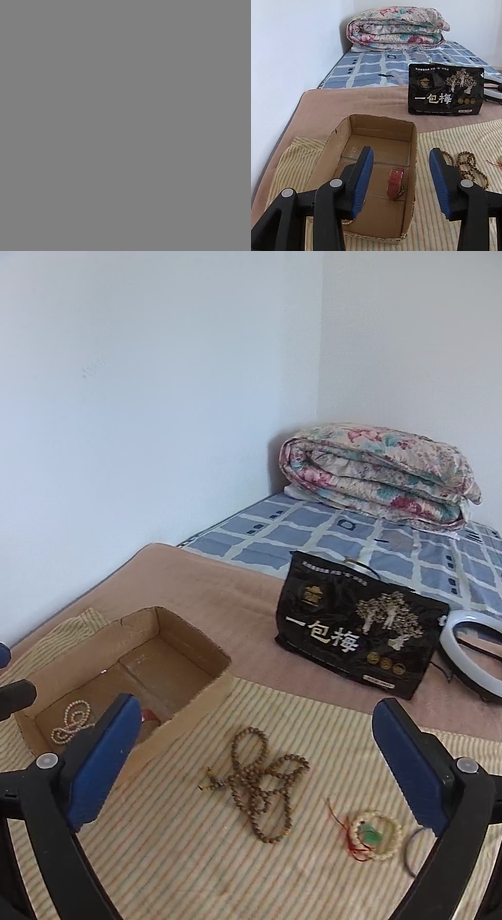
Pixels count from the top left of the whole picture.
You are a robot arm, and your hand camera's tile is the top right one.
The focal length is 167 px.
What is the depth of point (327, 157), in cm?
30.3
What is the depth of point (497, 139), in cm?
40.2
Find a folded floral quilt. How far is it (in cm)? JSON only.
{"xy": [397, 27], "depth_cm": 108.0}
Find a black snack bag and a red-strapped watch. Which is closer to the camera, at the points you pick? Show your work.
Black snack bag: at (445, 94), depth ≈ 48.3 cm
Red-strapped watch: at (395, 179), depth ≈ 25.9 cm
Depths: 25.9 < 48.3
Closer to the camera: red-strapped watch
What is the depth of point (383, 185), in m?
0.300
